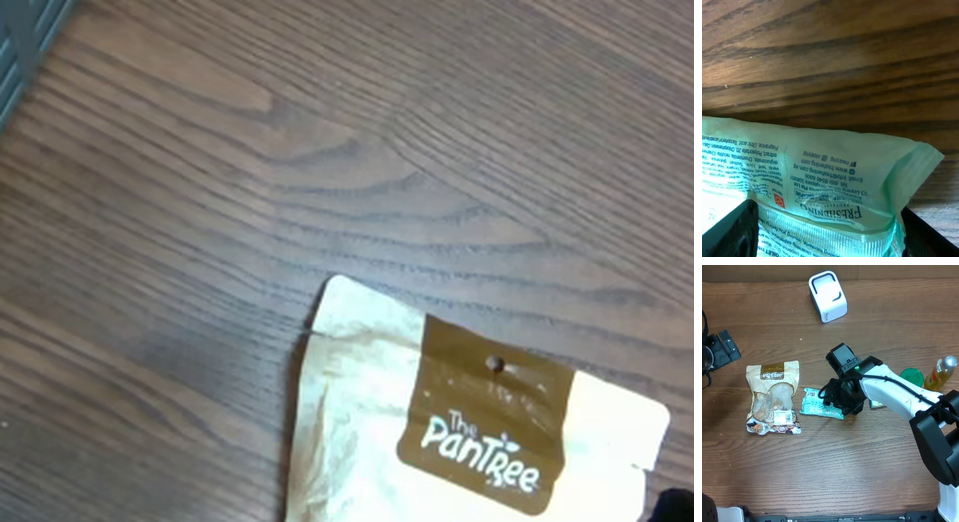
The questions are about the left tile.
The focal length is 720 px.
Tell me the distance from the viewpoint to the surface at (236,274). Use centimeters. ~28.8 cm.
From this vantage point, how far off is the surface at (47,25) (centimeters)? ~22.8 cm.
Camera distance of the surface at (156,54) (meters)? ~0.288 m.
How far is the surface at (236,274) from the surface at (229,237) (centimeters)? ~1.6 cm.
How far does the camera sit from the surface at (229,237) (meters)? ~0.289 m.
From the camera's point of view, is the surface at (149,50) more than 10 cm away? Yes.
